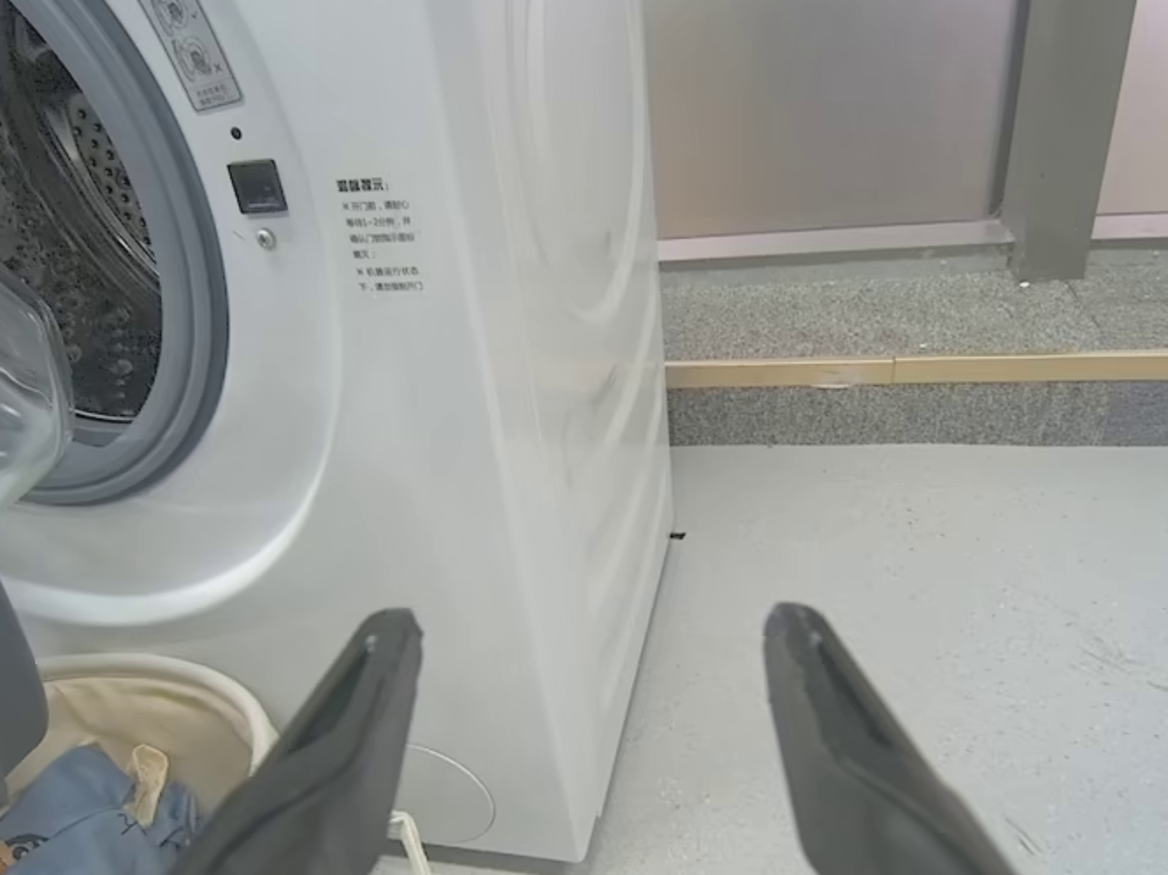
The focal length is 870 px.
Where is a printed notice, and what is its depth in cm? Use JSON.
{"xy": [374, 208], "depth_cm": 36.5}
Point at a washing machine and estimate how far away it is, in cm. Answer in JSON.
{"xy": [250, 94], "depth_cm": 36.7}
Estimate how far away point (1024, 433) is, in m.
1.038
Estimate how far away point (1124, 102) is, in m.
1.116
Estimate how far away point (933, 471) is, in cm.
101.9
